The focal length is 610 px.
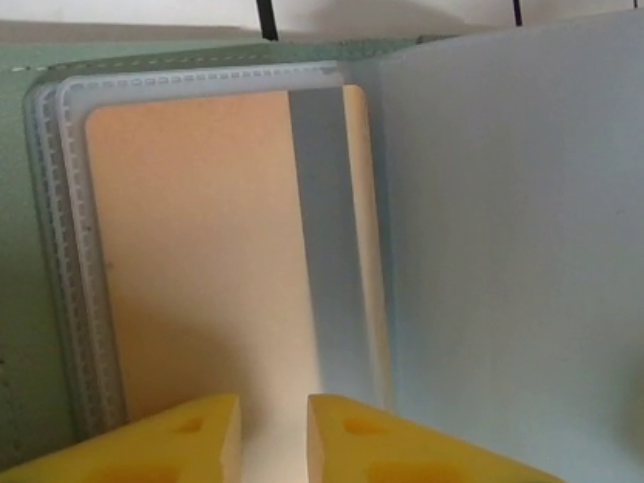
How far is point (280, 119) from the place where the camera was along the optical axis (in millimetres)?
118

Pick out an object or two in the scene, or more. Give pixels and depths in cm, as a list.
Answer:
- tan card (198,258): 10.8 cm
- frosted sleeve page (561,243): 11.8 cm

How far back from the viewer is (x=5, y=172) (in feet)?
0.27

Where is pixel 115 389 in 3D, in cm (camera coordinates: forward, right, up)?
(9.8, -3.4, -2.4)

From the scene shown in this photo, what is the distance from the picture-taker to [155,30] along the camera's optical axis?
0.10m

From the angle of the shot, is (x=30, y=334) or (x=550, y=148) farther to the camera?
(x=550, y=148)

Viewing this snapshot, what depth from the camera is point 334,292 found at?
130mm

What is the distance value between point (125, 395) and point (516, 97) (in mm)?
89

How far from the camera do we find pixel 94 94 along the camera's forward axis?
3.71 inches

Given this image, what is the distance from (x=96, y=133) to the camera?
0.10m

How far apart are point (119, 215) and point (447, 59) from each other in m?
0.07

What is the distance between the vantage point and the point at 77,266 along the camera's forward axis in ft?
0.31

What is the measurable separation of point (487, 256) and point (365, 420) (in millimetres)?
58

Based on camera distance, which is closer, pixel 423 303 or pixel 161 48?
pixel 161 48

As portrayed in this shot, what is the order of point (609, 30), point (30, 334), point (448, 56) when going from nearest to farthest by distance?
point (30, 334) < point (609, 30) < point (448, 56)

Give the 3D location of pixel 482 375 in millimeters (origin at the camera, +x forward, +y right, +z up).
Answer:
(135, 34, -28)

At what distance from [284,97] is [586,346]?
0.241ft

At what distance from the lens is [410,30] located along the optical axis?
0.14 metres
